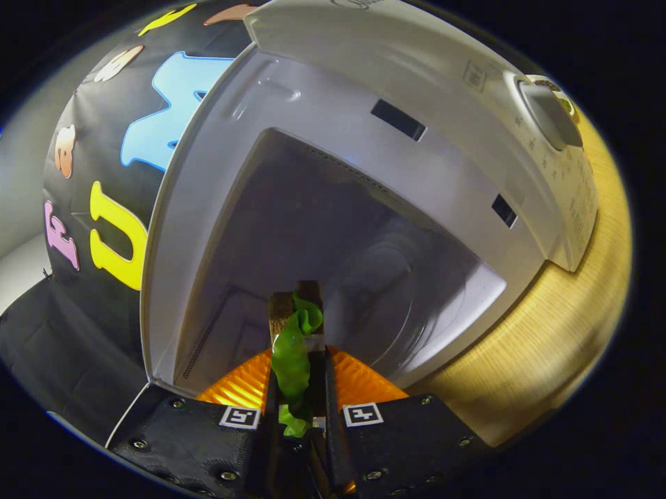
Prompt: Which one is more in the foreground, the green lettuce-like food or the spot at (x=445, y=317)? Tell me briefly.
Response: The green lettuce-like food.

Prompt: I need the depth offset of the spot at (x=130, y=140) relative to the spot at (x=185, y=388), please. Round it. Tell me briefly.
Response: Just about 12 centimeters.

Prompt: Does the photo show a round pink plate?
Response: No.

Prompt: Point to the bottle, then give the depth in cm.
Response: No bottle in view, so I can't say.

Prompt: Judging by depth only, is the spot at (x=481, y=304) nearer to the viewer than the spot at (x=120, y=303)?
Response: Yes.

